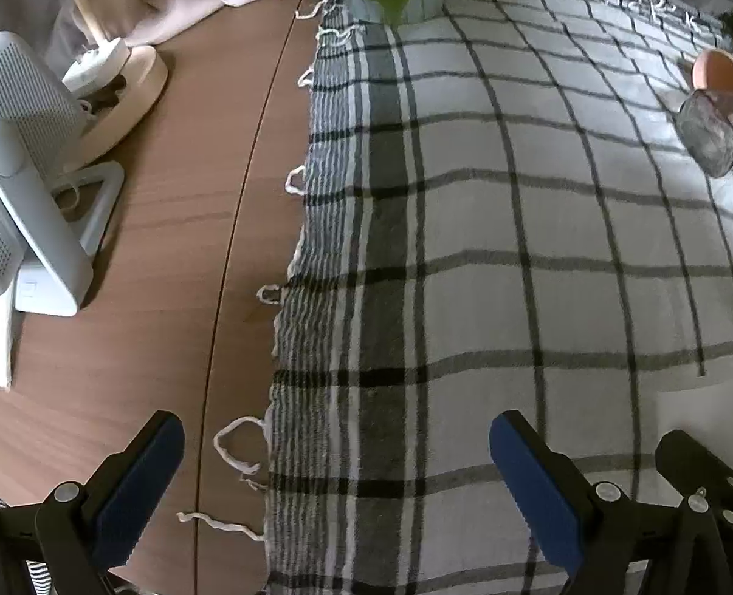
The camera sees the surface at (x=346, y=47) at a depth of 0.271 m.
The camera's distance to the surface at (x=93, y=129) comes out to 0.247 m.
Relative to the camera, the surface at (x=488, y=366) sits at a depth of 0.172 m.
